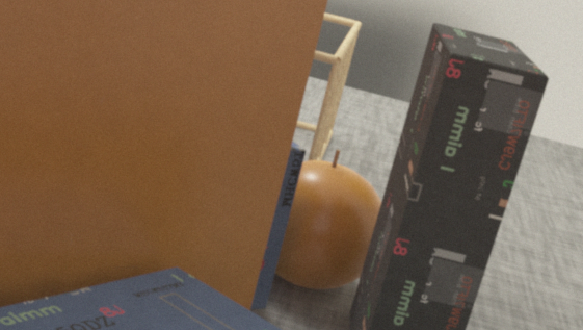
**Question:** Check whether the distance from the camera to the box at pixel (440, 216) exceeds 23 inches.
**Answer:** no

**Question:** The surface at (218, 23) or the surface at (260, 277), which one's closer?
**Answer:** the surface at (218, 23)

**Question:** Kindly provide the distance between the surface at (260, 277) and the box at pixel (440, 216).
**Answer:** 4.8 inches

